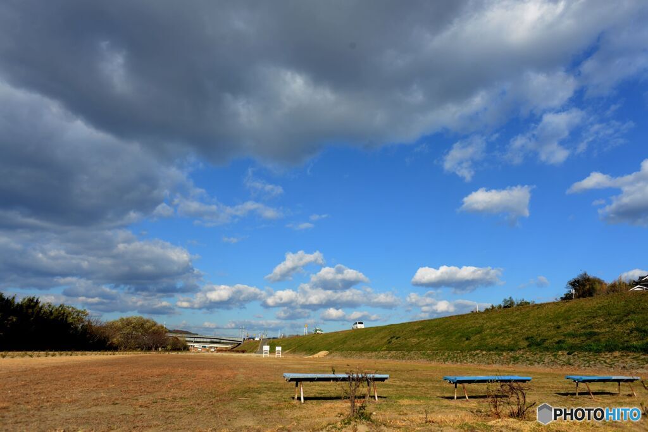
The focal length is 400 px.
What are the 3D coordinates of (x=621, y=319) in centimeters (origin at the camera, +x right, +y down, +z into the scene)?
(2481, 867, 3300)

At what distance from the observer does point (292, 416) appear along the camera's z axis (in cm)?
1038

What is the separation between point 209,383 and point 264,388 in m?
3.65

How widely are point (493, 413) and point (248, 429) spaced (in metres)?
5.97

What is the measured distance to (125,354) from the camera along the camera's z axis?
69.4 m

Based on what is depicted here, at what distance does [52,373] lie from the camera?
23250 millimetres

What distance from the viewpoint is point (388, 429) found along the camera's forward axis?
8055 mm

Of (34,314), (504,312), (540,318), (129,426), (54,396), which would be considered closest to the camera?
(129,426)

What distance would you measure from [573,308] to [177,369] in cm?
3877

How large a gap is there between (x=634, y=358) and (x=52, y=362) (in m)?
46.1

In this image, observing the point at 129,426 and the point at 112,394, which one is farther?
the point at 112,394

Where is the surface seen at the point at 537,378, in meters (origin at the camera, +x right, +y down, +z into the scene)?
(12.04, 9.16, 22.27)

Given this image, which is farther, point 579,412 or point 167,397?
point 167,397

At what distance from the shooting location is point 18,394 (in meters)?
13.9

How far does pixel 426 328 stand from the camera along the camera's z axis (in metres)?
62.2

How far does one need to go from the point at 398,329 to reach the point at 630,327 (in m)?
42.5

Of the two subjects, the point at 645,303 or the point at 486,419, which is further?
the point at 645,303

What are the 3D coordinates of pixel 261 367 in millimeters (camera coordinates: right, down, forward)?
(-5707, 13708, 35812)

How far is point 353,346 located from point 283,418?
65.8 m

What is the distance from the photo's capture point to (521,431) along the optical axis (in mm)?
7918

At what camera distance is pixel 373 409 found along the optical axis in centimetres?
1105

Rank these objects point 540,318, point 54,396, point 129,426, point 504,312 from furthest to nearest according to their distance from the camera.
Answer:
point 504,312 > point 540,318 > point 54,396 > point 129,426

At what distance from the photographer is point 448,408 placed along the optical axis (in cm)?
1152
